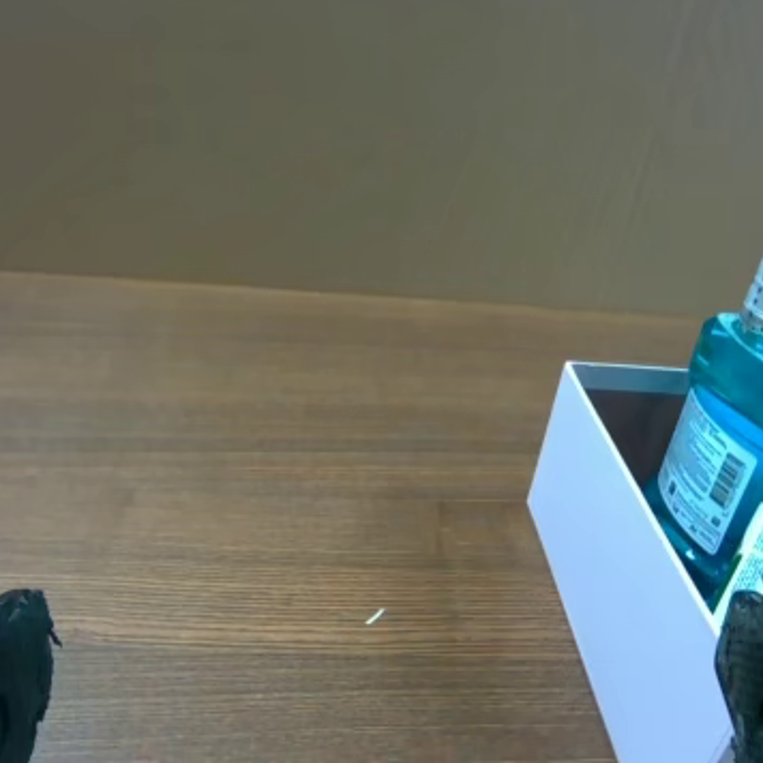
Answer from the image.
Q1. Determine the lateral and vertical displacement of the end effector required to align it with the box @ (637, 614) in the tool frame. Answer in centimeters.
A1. 9.2 centimeters right, 11.7 centimeters down

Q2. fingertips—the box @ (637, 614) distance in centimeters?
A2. 19.2 centimeters

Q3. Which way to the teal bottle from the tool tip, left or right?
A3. Right

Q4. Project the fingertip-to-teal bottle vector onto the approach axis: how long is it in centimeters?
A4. 17.5 centimeters

